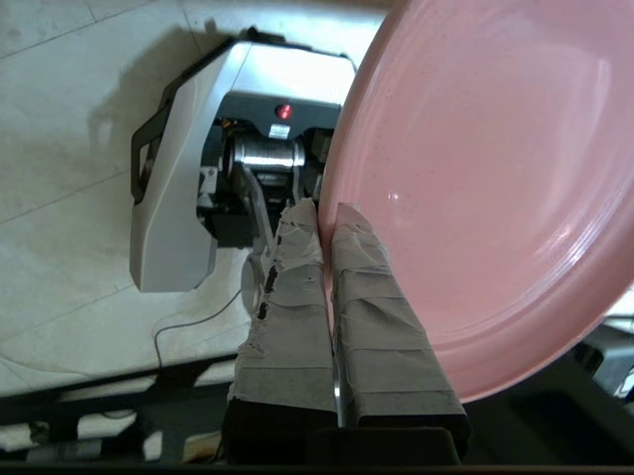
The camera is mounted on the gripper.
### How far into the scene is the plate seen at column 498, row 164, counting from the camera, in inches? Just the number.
6.9

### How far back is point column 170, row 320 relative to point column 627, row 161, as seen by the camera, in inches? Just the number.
44.6

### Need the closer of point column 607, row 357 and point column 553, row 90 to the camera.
point column 553, row 90

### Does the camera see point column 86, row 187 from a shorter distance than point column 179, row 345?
yes

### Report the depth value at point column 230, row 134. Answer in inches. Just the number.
35.0

